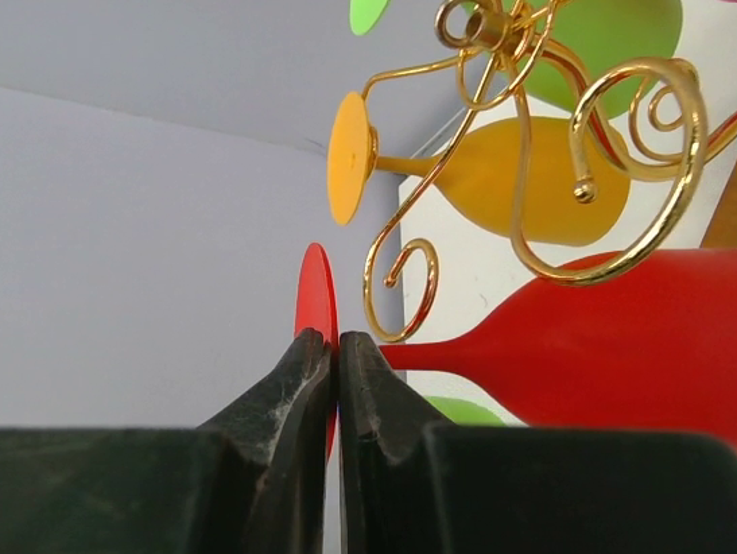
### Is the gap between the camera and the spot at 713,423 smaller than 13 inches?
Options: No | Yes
Yes

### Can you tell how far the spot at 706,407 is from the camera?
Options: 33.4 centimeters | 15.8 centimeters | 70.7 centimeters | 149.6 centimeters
15.8 centimeters

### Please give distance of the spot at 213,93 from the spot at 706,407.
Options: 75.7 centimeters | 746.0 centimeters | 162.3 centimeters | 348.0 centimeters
75.7 centimeters

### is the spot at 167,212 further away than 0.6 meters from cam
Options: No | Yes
Yes

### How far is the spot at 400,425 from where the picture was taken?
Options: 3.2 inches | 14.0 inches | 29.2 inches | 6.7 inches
3.2 inches

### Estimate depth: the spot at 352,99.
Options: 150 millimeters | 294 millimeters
294 millimeters

